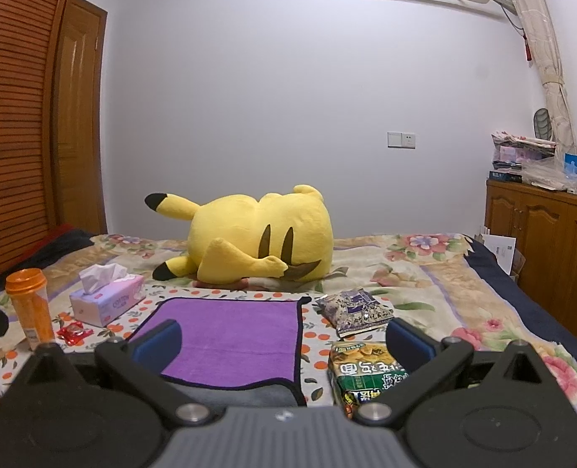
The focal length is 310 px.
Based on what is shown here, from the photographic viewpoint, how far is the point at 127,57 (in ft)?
5.631

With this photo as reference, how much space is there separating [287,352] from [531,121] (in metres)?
2.197

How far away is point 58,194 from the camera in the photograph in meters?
0.926

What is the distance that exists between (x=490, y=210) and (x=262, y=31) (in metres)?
1.801

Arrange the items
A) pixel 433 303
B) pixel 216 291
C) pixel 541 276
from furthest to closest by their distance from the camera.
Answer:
pixel 541 276
pixel 216 291
pixel 433 303

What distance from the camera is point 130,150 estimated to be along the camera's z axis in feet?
6.117

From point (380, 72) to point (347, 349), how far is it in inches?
68.19

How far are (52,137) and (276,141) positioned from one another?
4.025ft

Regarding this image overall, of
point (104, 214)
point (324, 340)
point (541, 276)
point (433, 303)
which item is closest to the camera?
point (324, 340)

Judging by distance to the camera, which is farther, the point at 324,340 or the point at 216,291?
the point at 216,291

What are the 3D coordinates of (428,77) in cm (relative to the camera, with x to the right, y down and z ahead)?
(85.9, -97.2, 159.0)

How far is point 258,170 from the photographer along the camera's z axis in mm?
1821

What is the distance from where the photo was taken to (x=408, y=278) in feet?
2.613

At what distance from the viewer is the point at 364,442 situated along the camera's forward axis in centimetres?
4.5

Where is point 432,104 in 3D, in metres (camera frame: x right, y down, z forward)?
(0.870, -0.796, 1.625)

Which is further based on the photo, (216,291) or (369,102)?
(369,102)

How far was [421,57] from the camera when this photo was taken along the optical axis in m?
1.566

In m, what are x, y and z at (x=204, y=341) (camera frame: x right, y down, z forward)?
(-0.139, 0.176, 0.478)

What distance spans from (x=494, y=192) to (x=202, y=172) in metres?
1.818

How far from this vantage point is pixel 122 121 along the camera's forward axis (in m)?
1.823

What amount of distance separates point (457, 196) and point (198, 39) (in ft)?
6.304

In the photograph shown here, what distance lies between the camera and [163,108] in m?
1.782

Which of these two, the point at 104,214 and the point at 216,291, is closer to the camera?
the point at 216,291
